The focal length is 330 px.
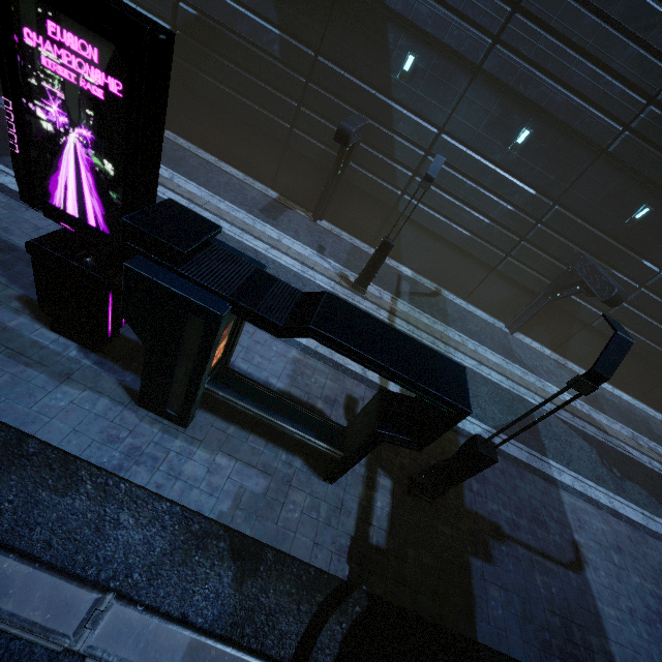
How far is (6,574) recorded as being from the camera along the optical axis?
4789 millimetres

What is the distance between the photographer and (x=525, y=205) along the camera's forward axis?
48.7 ft

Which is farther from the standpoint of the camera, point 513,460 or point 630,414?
point 630,414

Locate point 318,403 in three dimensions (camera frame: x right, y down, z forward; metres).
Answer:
(-0.35, 1.97, 8.93)

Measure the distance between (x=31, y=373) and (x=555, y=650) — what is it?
12295mm

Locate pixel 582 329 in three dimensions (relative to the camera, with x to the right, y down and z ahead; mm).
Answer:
(13530, -83, 17781)

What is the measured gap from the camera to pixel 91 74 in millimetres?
4148

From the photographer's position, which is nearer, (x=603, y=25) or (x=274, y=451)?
(x=274, y=451)

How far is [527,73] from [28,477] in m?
18.7

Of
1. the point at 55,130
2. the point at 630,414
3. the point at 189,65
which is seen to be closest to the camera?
the point at 55,130

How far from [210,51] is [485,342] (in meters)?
17.9

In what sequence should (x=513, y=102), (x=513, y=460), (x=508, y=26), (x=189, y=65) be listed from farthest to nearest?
(x=189, y=65) → (x=513, y=102) → (x=508, y=26) → (x=513, y=460)

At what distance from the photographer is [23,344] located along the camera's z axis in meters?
6.68

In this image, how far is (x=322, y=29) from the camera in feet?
43.0

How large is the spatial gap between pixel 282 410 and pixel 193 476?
2.12 m

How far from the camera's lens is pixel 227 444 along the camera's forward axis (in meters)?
7.11

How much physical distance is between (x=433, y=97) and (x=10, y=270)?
1537 cm

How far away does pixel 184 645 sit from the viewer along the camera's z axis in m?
5.07

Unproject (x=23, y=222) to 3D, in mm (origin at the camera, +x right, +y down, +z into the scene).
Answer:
(-8142, -2860, 8758)

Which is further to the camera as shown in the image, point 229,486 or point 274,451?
point 274,451

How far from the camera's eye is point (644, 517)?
1187 cm

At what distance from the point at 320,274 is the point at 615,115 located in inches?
497

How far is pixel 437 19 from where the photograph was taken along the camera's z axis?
1205cm
